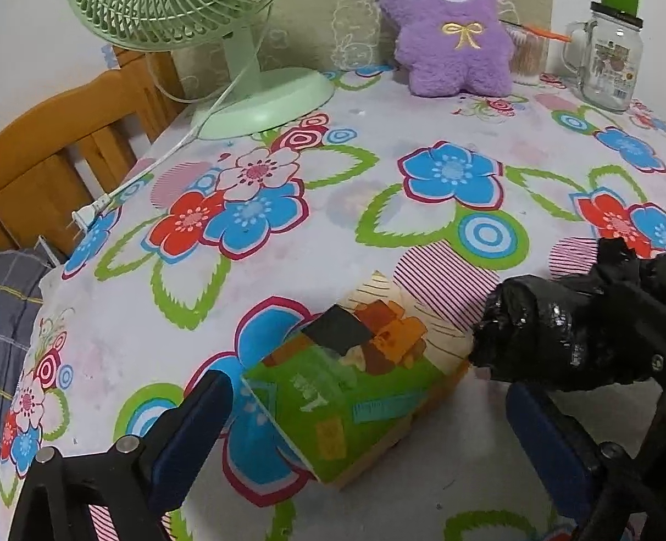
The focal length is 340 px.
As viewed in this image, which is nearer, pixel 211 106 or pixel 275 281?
pixel 275 281

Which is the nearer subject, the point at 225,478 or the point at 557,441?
the point at 557,441

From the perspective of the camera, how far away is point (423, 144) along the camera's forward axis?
24.8 centimetres

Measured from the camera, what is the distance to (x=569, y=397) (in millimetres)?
110

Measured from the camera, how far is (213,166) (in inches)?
10.85

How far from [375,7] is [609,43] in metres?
0.30

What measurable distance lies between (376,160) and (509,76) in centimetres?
21.5

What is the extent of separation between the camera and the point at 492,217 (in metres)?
0.18

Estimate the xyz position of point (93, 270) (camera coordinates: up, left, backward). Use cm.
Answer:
(0.1, 18.8, -21.5)

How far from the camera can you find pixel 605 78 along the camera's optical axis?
25.7cm

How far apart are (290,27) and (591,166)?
405 mm

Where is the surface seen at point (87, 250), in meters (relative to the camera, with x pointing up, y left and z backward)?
(0.018, 0.213, -0.235)

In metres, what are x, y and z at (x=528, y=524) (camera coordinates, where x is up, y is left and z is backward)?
(-0.094, -0.069, -0.083)

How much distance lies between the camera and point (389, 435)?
101mm

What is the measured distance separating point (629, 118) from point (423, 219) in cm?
36.6

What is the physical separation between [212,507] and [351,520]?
0.06 metres

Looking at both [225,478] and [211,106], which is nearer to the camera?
[225,478]

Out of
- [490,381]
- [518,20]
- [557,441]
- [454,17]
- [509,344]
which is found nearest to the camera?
[557,441]

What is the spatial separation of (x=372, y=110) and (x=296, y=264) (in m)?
0.20

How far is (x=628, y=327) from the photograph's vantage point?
7.1 centimetres

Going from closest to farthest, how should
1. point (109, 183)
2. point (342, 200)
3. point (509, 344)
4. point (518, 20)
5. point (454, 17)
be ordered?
point (509, 344) → point (342, 200) → point (454, 17) → point (518, 20) → point (109, 183)

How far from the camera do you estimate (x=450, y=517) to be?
9.3cm

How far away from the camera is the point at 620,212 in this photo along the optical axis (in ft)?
0.56
